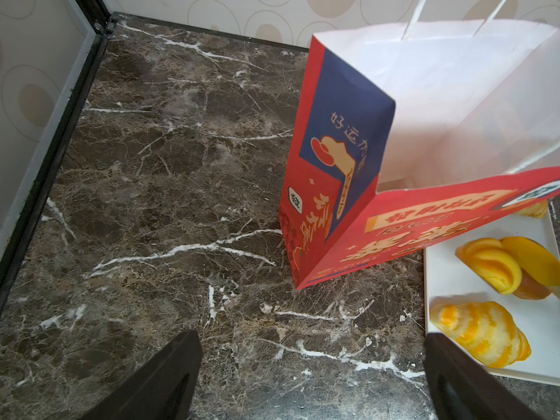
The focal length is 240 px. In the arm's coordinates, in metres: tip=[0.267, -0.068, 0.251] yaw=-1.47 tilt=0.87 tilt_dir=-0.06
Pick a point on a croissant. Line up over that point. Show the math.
Croissant: at (481, 326)
Where the gripper would land: (279, 320)
Offset right in the image ≈ 0.279 m
Offset up in the image ≈ -0.009 m
Image right, in the arm's axes = (cos(yaw), sin(yaw)) = (cos(-1.47), sin(-1.47)) = (0.101, -0.995)
Image up, in the arm's axes = (-sin(yaw), cos(yaw)) = (0.995, 0.101)
Move = offset right × image right + offset up × image up = 0.279 × (0.101, -0.995) + (-0.009) × (0.995, 0.101) = (0.019, -0.279) m
New position = tip + move = (0.267, -0.068) + (0.019, -0.279) = (0.286, -0.347) m
Distance to move = √(0.019² + (-0.279)²) = 0.280 m
Lined up to begin with (within 0.02 m)? 0.280 ≥ 0.02, so no
